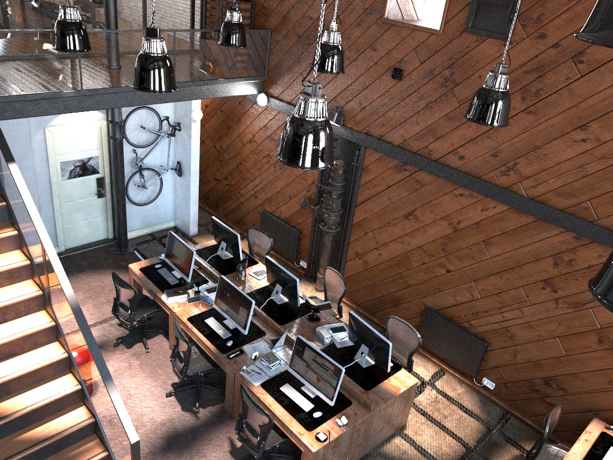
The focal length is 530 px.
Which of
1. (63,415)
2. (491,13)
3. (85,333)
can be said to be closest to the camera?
(85,333)

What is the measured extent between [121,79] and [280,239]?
390cm

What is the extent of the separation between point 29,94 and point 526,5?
5.85 metres

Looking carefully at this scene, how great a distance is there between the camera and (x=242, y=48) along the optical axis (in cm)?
840

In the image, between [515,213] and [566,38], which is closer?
[566,38]

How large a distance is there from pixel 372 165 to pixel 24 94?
15.2 feet

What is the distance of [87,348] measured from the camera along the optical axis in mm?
4835

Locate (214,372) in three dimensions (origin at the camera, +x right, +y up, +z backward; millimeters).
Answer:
(-1241, -1908, -7125)

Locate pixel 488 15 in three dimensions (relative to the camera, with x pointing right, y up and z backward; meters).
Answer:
(2.08, 2.44, -6.06)

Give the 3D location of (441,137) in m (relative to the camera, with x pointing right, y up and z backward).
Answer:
(1.75, 1.20, -6.88)

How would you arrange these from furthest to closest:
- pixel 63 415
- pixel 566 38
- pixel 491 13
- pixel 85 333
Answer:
pixel 491 13 → pixel 566 38 → pixel 63 415 → pixel 85 333

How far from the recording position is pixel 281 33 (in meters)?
8.49

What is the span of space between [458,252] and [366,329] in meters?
1.78

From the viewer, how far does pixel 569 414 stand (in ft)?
21.6

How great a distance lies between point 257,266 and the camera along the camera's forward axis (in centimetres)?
825

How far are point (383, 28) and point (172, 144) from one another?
15.0 ft

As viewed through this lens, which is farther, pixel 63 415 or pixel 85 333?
pixel 63 415

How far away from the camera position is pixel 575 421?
654 centimetres

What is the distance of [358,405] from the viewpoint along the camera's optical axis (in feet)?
19.5

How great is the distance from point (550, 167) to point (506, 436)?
344 centimetres

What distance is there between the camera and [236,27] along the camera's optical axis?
7.67 m

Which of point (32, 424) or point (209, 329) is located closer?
point (32, 424)

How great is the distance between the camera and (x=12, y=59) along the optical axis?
6.21 metres
